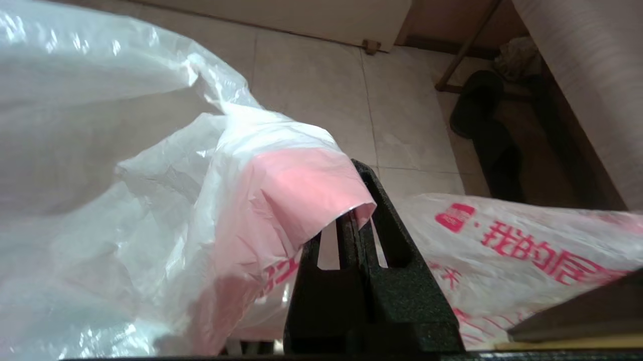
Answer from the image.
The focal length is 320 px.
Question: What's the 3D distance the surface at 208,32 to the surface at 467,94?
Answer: approximately 702 millimeters

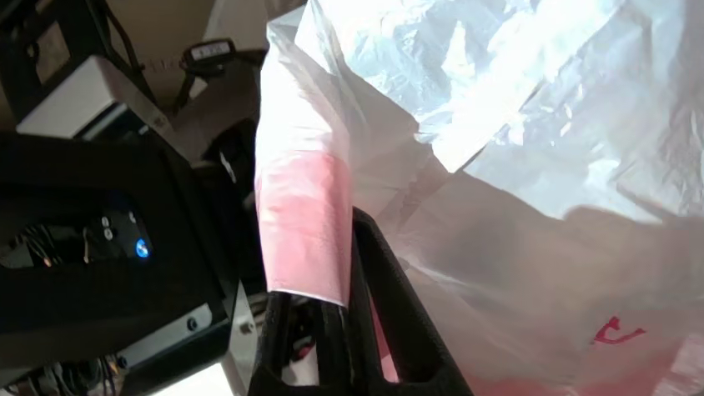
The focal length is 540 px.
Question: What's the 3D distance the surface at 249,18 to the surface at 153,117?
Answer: approximately 583 millimeters

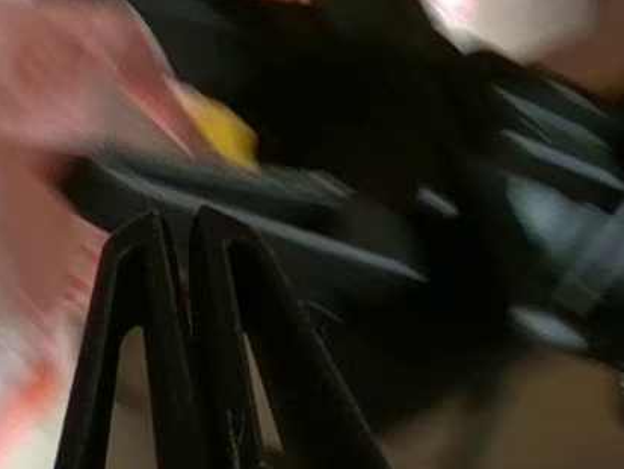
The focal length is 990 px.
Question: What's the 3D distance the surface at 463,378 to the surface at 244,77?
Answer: approximately 85 millimeters

